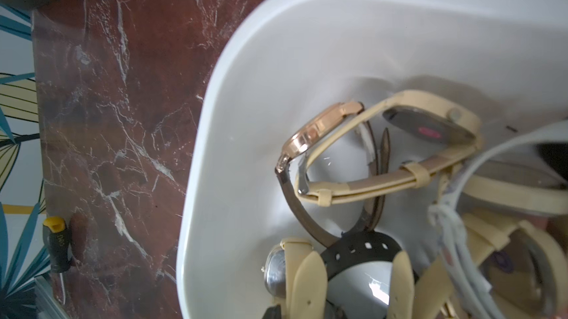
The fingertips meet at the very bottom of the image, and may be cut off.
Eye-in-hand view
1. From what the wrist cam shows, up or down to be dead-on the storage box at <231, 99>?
Up
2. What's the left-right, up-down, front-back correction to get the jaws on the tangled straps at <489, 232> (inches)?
2.6 in right, 1.6 in up, 0.1 in forward
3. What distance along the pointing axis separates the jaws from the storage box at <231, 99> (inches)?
Roughly 1.2 in
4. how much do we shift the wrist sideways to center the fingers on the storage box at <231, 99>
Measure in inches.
1.1 in left
